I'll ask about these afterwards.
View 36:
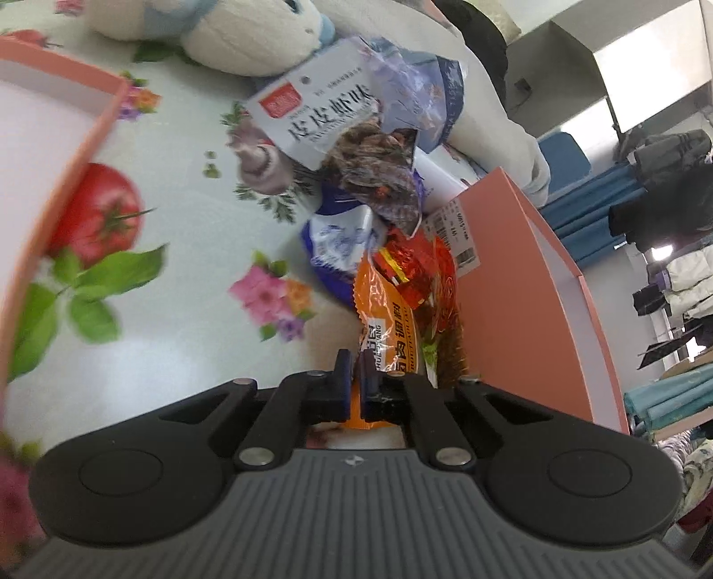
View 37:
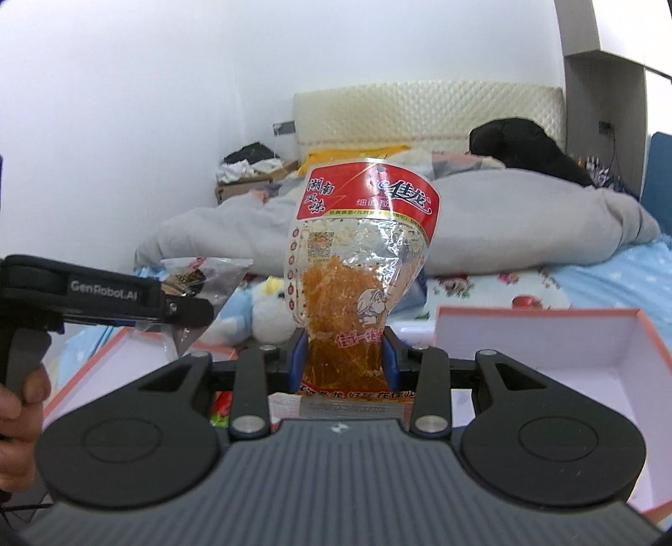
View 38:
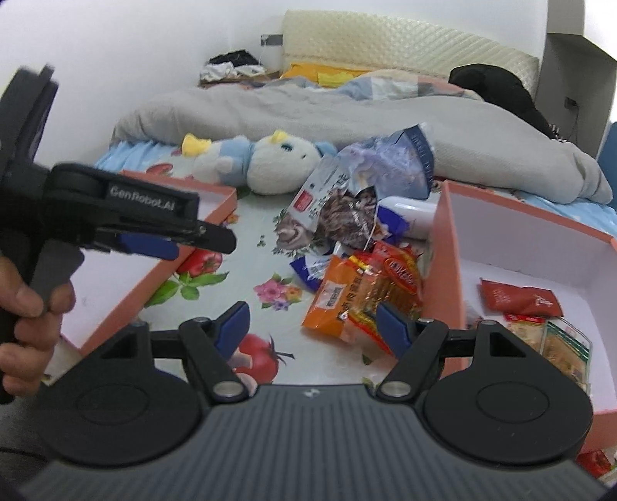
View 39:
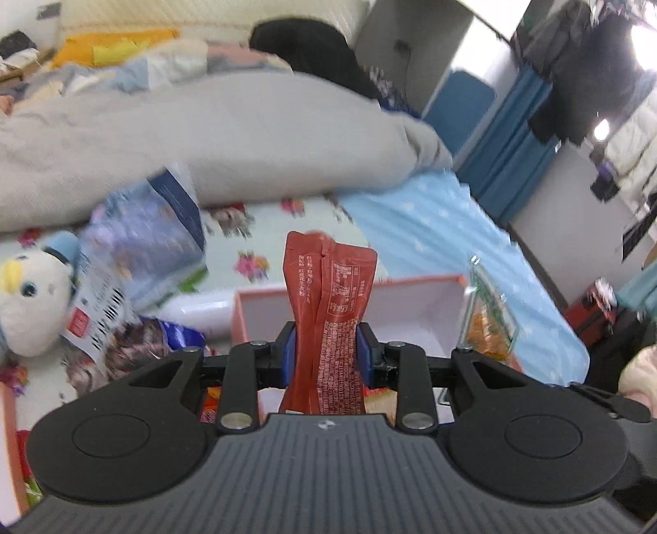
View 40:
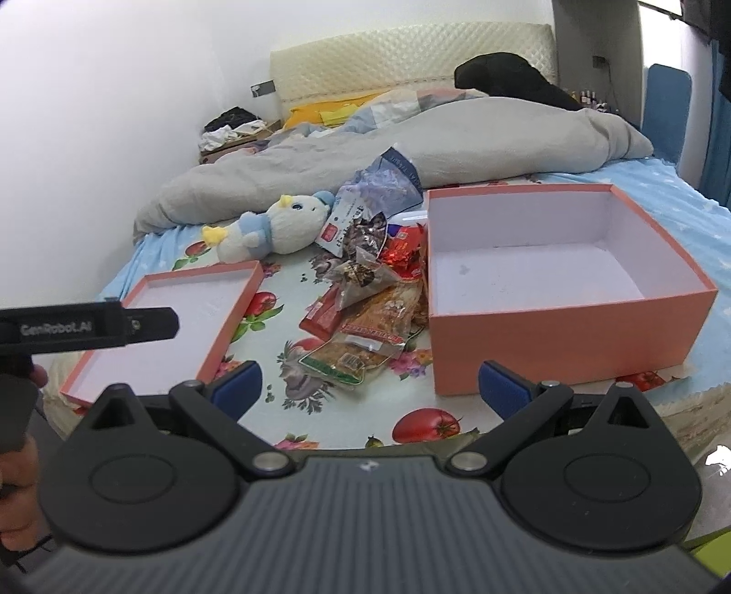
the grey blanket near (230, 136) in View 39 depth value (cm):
54.4
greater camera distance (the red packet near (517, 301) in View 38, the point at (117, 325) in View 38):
red packet near (517, 301) in View 38
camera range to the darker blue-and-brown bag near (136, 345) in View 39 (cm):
25.8
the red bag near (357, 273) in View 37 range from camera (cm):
14.0
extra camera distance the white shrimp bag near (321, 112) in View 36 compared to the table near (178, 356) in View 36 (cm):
12.6
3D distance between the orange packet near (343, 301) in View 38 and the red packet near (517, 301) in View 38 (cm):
23.8
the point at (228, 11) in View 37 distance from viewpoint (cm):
170.0
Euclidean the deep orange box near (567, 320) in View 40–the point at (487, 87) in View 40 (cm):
124.4
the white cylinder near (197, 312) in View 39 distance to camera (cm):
32.9
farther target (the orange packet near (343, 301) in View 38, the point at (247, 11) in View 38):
point at (247, 11) in View 38
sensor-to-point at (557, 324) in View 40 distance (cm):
27.2
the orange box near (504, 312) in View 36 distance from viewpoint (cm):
25.5
